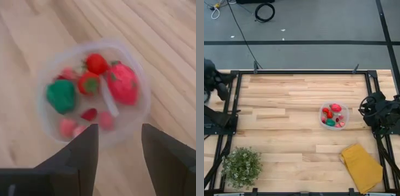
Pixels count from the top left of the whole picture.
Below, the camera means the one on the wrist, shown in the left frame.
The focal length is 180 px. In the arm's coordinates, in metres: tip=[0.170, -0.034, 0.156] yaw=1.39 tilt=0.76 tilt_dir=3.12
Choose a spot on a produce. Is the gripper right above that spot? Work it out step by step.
Produce: pixel (88, 82)
Spot straight below the gripper: (129, 154)
Offset right in the picture ≈ -0.059 m
Offset up in the picture ≈ 0.108 m
Picture right, in the arm's axes = (cos(yaw), sin(yaw)) = (cos(1.39), sin(1.39)) = (0.180, 0.984)
Picture up, in the arm's axes = (-sin(yaw), cos(yaw)) = (-0.984, 0.180)
Move = offset right × picture right + offset up × picture up = -0.059 × (0.180, 0.984) + 0.108 × (-0.984, 0.180) = (-0.117, -0.039) m
New position = tip + move = (0.170, -0.034) + (-0.117, -0.039) = (0.053, -0.073) m
Distance to move = √((-0.117)² + (-0.039)²) = 0.123 m
Lined up (within 0.02 m)? 0.123 ≥ 0.02, so no
